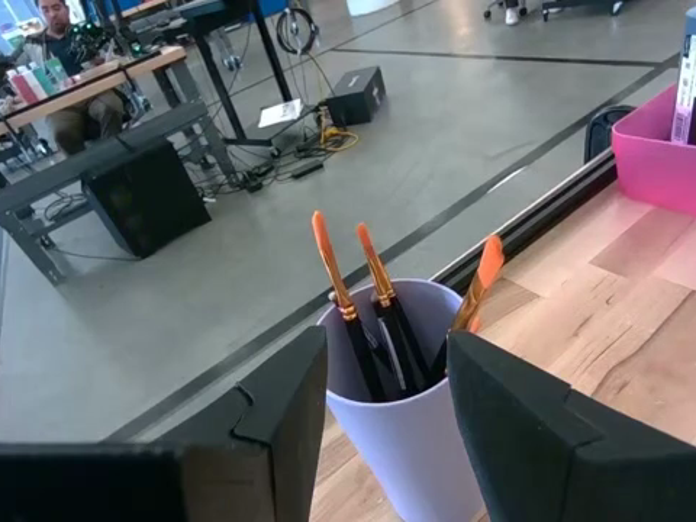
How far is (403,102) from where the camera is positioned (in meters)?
3.205

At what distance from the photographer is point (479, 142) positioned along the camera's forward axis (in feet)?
8.048

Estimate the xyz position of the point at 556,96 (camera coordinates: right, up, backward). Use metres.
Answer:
(1.163, 0.920, -2.624)

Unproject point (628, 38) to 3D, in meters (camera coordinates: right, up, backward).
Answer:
(1.799, 1.427, -3.003)

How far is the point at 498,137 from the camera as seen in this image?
8.032ft

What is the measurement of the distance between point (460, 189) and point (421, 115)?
996 millimetres

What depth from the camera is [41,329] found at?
220.5 cm

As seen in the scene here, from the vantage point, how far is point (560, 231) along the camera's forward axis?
0.435m

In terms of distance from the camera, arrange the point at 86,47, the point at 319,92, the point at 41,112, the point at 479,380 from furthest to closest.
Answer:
1. the point at 319,92
2. the point at 86,47
3. the point at 41,112
4. the point at 479,380

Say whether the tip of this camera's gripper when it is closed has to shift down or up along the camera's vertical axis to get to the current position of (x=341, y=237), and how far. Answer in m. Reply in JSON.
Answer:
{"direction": "up", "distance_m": 0.128}

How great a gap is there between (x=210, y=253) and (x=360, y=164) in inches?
37.50

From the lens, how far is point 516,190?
2016 mm

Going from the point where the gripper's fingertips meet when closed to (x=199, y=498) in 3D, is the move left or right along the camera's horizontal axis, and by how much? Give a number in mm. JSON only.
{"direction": "left", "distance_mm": 22}

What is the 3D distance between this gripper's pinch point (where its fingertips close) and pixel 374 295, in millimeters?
132

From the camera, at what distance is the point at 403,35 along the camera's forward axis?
454.5 centimetres

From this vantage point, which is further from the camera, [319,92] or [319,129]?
[319,92]

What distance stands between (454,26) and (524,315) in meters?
4.639

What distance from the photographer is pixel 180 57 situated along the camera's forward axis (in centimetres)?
241.0

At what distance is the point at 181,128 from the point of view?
8.266 feet

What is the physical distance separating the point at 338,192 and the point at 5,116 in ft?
5.262

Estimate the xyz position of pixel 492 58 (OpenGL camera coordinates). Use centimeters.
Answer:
(104.8, 146.9, -341.3)

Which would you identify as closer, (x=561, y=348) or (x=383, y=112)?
(x=561, y=348)

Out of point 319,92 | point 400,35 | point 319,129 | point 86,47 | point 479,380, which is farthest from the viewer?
point 400,35

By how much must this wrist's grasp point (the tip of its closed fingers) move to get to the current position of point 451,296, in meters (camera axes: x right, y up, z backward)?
(0.039, 0.004, -0.108)

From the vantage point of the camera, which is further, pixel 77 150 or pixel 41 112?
pixel 77 150

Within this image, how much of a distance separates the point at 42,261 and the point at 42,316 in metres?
0.342

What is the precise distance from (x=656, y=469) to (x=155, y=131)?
2684 mm
